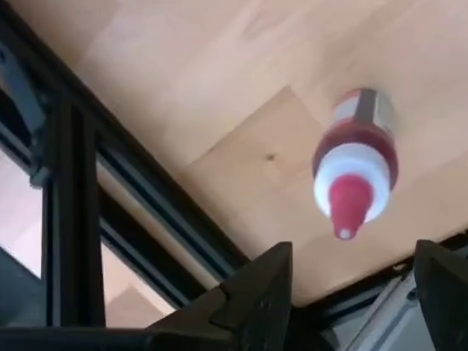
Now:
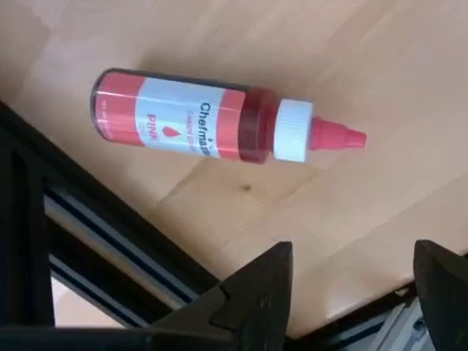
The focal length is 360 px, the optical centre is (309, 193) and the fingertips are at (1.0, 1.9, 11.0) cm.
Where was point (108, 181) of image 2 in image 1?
[147, 142]
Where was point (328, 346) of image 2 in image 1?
[325, 316]
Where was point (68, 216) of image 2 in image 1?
[116, 175]
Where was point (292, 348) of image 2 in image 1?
[295, 315]
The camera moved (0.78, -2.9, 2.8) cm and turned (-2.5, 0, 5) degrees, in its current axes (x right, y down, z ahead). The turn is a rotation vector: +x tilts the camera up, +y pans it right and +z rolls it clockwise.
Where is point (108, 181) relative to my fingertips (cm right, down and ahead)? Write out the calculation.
In image 1: (147, 142)
Lens distortion: small
Corrected for the turn = (147, 142) rotated by (2.5, 0, -5) degrees = (141, 140)
Disparity in y = 140 − 181 = -41 px
Pixels from centre = 140 − 193 = -53 px
Depth = (focal length × move down − pixels from centre × move ahead) ÷ disparity = (360 × (-2.9) − (-53) × 2.8) ÷ (-41) = (-1044 − (-148.4)) ÷ (-41) = -895.6 ÷ (-41) = 21.8 cm
Right of the camera = (x − centre x) × depth ÷ focal length = (108 − 309) × 21.8 ÷ 360 = -12.2 cm
Down from the camera = (y − centre y) × depth ÷ focal length = (181 − 193) × 21.8 ÷ 360 = -0.7 cm
Offset = (right, down, depth) − fingertips = (-12.2, -0.7, 21.8) − (1.0, 1.9, 11.0) = (-13.2, -2.6, 10.8) cm
Between the fingers? no
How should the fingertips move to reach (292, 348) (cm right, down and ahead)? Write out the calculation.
In image 1: (295, 315)
Lens distortion: small
Corrected for the turn = (295, 315) rotated by (2.5, 0, -5) degrees = (305, 298)
Disparity in y = 298 − 348 = -50 px
Pixels from centre = 298 − 193 = 105 px
Depth = (focal length × move down − pixels from centre × move ahead) ÷ disparity = (360 × (-2.9) − 105 × 2.8) ÷ (-50) = (-1044 − 294) ÷ (-50) = -1338 ÷ (-50) = 26.8 cm
Right of the camera = (x − centre x) × depth ÷ focal length = (292 − 309) × 26.8 ÷ 360 = -1.3 cm
Down from the camera = (y − centre y) × depth ÷ focal length = (348 − 193) × 26.8 ÷ 360 = 11.5 cm
Offset = (right, down, depth) − fingertips = (-1.3, 11.5, 26.8) − (1.0, 1.9, 11.0) = (-2.3, 9.6, 15.8) cm
Between the fingers? no
